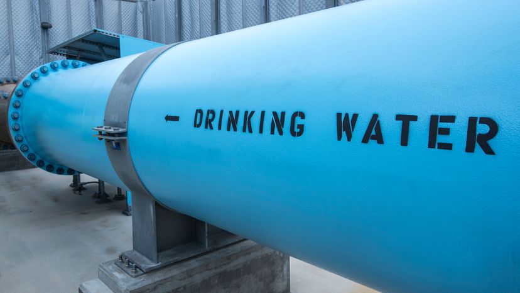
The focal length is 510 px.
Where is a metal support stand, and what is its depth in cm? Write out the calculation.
Location: (167, 237)
Edge pixels: (132, 238), (240, 237)
Span in the image = √((240 − 132)² + (238 − 237)²) = 108 px
Physical span ≈ 70.8 cm
Depth = focal length × physical span / span in the image = 510 × 70.8 / 108 = 334.3 cm
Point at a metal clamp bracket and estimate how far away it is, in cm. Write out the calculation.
Location: (111, 135)
Edge pixels: (92, 129), (125, 139)
Span in the image = √((125 − 92)² + (139 − 129)²) = 34 px
Physical span ≈ 20.0 cm
Depth = focal length × physical span / span in the image = 510 × 20.0 / 34 = 300.0 cm
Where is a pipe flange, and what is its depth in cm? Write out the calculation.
Location: (18, 115)
Edge pixels: (32, 163), (41, 66)
Span in the image = √((41 − 32)² + (163 − 66)²) = 97 px
Physical span ≈ 91.6 cm
Depth = focal length × physical span / span in the image = 510 × 91.6 / 97 = 481.6 cm
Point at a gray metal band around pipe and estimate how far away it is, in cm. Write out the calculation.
Location: (122, 116)
Edge pixels: (120, 178), (135, 58)
Span in the image = √((135 − 120)² + (178 − 58)²) = 121 px
Physical span ≈ 71.5 cm
Depth = focal length × physical span / span in the image = 510 × 71.5 / 121 = 301.4 cm
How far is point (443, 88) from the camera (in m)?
1.75
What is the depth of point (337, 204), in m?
1.99
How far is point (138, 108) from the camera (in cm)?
285.5
